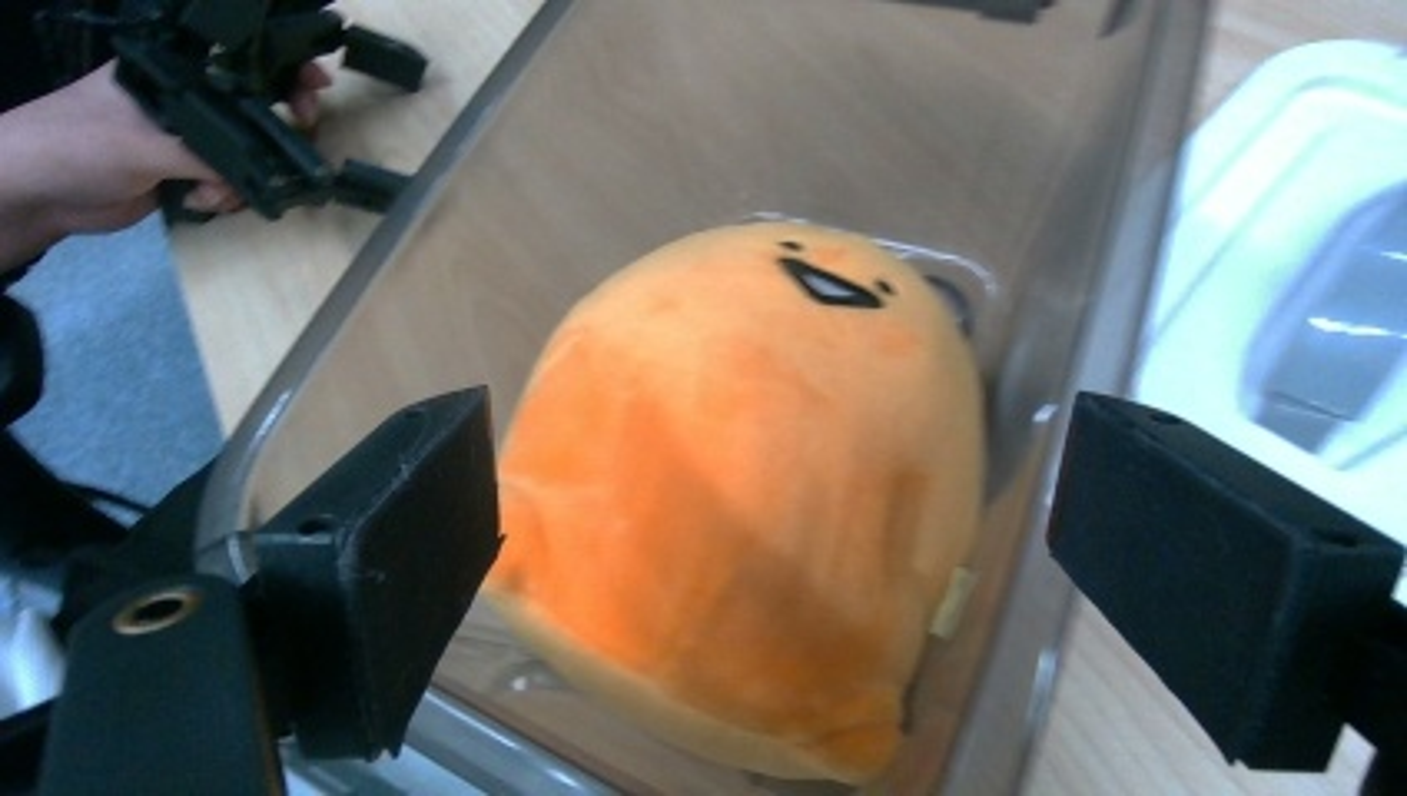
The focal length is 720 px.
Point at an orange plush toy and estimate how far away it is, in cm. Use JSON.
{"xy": [748, 512], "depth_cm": 14.6}
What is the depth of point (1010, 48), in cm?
33.8
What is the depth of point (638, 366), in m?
0.162
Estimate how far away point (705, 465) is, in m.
0.148
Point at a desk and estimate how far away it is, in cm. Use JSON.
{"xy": [250, 283], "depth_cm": 35.7}
